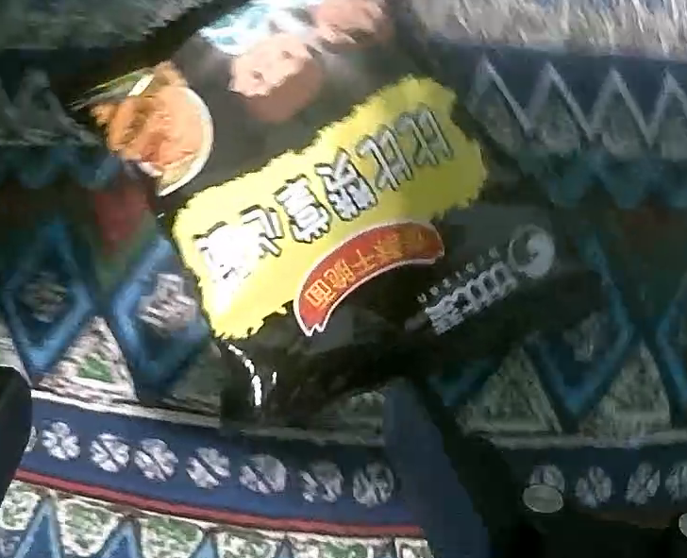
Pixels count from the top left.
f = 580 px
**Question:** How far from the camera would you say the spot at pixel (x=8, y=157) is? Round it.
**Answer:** 14 cm from the camera.

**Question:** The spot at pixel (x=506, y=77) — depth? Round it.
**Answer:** It's roughly 14 cm from the lens.

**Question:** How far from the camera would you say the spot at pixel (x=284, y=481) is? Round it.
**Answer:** Maybe 14 cm.

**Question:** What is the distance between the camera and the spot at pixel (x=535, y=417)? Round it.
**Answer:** That's 14 cm.

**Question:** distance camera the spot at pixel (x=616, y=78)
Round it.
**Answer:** About 14 cm from the camera.

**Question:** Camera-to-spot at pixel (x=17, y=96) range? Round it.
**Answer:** Close to 14 cm.

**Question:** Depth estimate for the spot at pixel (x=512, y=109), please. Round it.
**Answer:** The camera is 14 cm from the spot at pixel (x=512, y=109).

